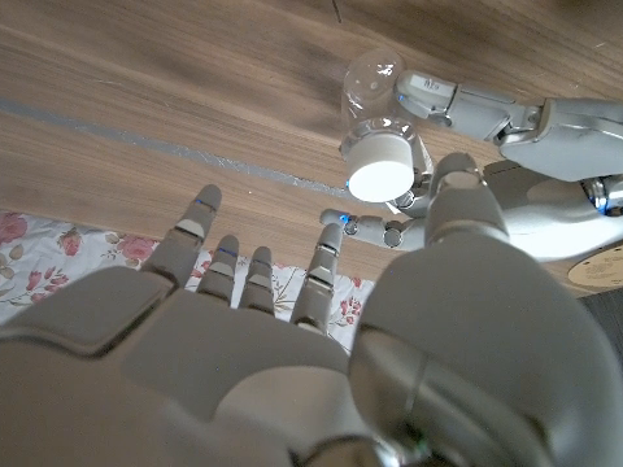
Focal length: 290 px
the spot at (91, 104) depth (from camera) (centimeters) = 28.8
the spot at (192, 192) depth value (centimeters) = 41.4
the spot at (117, 123) behind the spot at (209, 61) (depth) (centimeters) = 5.2
the spot at (116, 214) z distance from camera (centimeters) = 46.2
which farther the spot at (125, 156) vs the spot at (353, 17) = spot at (125, 156)
